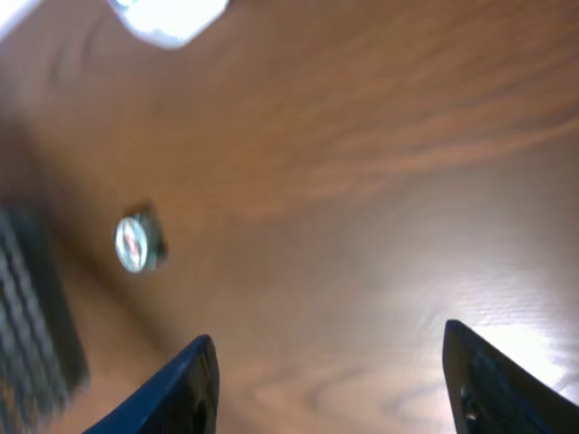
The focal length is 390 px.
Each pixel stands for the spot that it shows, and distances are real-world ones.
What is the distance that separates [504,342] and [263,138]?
29.2cm

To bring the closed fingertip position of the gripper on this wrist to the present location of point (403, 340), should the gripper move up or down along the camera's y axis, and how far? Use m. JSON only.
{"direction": "down", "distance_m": 0.084}

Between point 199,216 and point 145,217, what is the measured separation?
96mm

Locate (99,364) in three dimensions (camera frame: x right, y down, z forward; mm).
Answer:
(-318, 249, 681)

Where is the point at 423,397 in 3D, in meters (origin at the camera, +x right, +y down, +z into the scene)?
(0.131, 0.175, 0.370)

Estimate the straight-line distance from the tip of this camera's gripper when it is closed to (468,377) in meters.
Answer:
0.035

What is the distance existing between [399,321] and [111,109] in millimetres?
432

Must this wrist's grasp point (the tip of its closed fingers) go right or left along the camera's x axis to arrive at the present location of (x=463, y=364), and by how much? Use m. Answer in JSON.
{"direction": "right", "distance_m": 0.028}

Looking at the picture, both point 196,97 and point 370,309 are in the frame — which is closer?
point 370,309

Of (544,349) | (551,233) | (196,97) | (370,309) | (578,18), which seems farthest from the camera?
(196,97)

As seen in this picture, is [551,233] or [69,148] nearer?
[551,233]

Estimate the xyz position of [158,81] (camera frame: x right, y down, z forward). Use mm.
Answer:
(-149, -156, 458)

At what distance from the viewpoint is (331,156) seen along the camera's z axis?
36.4 cm

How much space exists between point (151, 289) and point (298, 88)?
0.353m

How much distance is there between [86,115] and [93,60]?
73 mm

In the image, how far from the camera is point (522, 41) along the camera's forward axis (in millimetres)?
264

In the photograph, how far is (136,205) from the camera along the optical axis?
532mm

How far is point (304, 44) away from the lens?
13.89 inches

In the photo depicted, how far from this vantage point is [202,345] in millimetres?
86

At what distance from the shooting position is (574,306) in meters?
0.283

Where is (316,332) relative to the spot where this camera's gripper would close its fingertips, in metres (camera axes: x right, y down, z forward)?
(0.023, 0.090, 0.327)

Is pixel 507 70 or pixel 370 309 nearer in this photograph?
pixel 507 70

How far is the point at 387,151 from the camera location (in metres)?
0.335

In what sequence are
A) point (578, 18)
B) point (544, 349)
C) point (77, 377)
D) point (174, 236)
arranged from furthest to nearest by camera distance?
point (77, 377) > point (174, 236) > point (544, 349) > point (578, 18)

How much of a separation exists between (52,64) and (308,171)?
41.7 cm

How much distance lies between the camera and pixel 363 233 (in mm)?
364

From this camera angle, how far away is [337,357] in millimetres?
414
